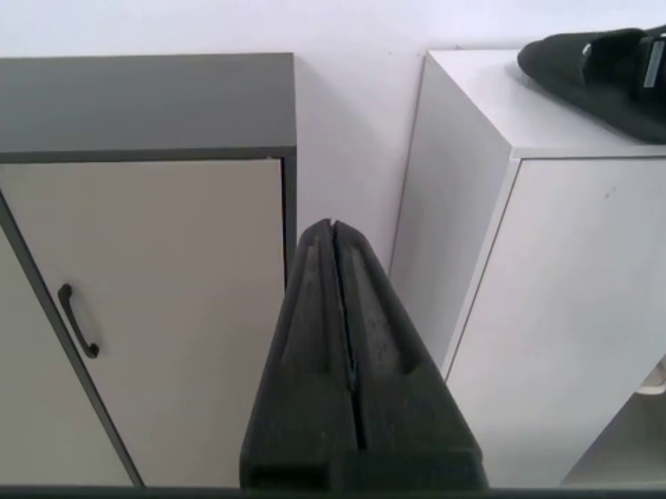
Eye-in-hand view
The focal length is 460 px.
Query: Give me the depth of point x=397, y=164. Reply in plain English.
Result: In this image, the depth of point x=397, y=164 is roughly 24.9 inches.
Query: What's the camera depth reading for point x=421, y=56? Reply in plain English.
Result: The distance between the lens and point x=421, y=56 is 21.5 inches.
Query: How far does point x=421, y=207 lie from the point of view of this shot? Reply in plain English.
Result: By my estimate, point x=421, y=207 is 22.9 inches from the camera.
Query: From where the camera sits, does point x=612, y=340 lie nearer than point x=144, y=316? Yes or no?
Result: No.
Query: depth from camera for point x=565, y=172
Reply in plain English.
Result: From where the picture was taken, point x=565, y=172 is about 14.8 inches away.
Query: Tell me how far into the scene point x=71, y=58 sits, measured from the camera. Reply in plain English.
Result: Point x=71, y=58 is at a depth of 19.7 inches.
